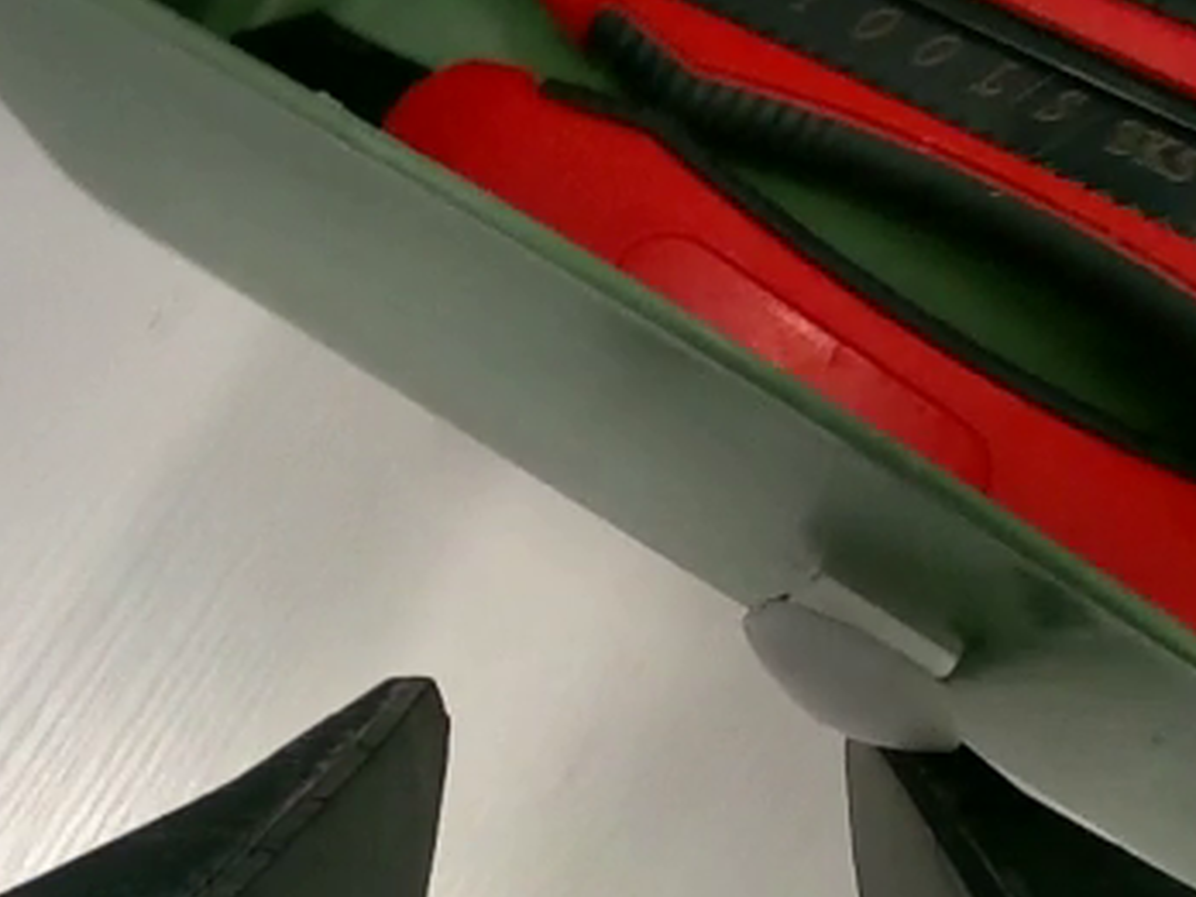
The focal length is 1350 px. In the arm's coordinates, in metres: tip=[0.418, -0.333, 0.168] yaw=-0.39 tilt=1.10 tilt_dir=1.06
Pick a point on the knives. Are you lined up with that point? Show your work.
Knives: at (1125, 94)
Going straight down, the gripper lands at: (529, 770)
Gap right in the picture ≈ 0.039 m
Gap up in the picture ≈ 0.056 m
Picture right, in the arm's axes = (cos(yaw), sin(yaw)) = (cos(-0.39), sin(-0.39)) = (0.925, -0.380)
Picture up, in the arm's axes = (-sin(yaw), cos(yaw)) = (0.380, 0.925)
Move = gap right · picture right + gap up · picture up = 0.039 · (0.925, -0.380) + 0.056 · (0.380, 0.925) = (0.057, 0.037) m
Goal = tip + move = (0.418, -0.333) + (0.057, 0.037) = (0.475, -0.296) m
Length of the move = √(0.057² + 0.037²) = 0.068 m
Lined up (within 0.02 m)? 0.068 ≥ 0.02, so no
